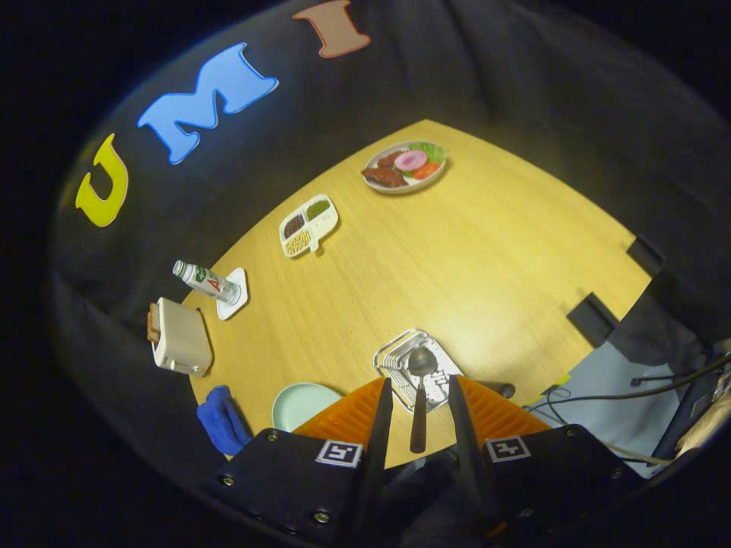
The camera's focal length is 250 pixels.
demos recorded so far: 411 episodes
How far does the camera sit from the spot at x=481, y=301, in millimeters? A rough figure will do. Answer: 342
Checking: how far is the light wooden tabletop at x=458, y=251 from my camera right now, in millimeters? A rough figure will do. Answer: 405
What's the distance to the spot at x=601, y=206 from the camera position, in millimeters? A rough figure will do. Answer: 304
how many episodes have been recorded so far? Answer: 411 episodes have been recorded so far.
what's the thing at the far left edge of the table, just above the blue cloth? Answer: It's a white toaster with something brown sticking out of the top.
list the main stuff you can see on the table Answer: Plate of food, divided tray, bottle, toaster, blue cloth, pale green dish, wire rack, spoon
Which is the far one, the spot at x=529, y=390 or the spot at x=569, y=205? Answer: spot at x=569, y=205
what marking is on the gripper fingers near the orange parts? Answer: Black and white square fiducial tags
